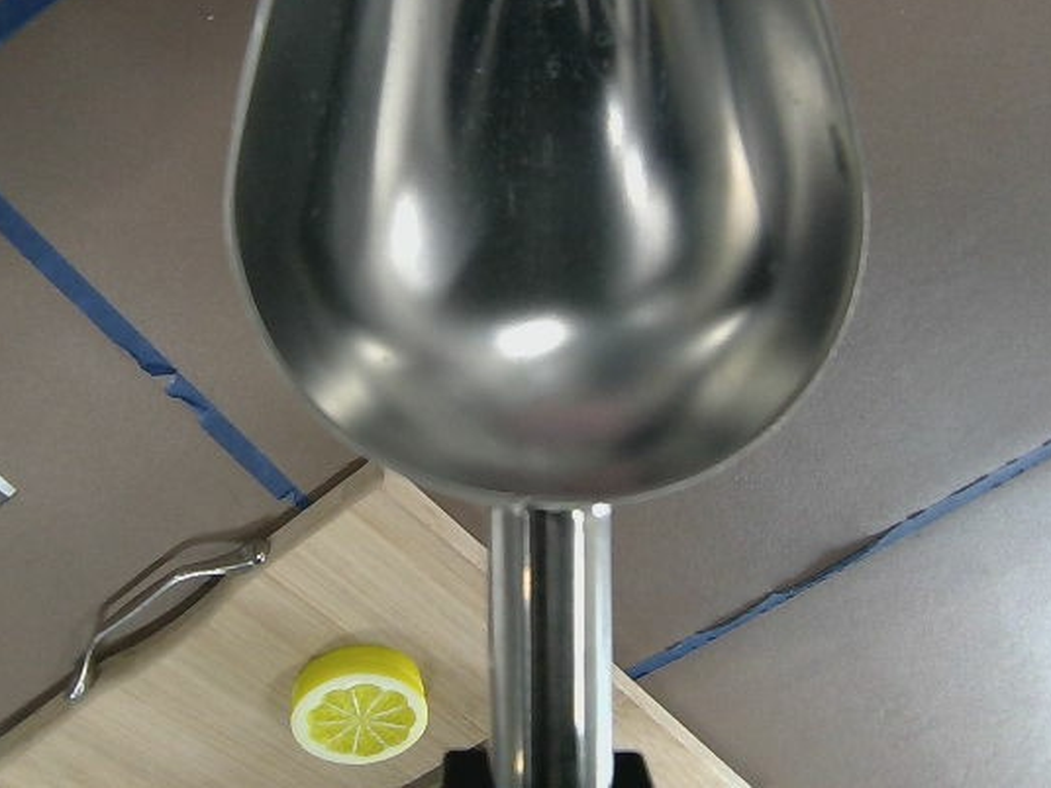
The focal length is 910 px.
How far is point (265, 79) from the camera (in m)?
0.143
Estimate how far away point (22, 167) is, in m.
0.299
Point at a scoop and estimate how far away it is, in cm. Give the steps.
Location: (550, 198)
Endpoints: (259, 317), (844, 317)
Apparent span = 844 - 259 = 585 px
Real span: about 9.1 cm
Depth = focal length * real span / apparent span = 910 * 9.1 / 585 = 14.2 cm
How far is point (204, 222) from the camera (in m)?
0.316
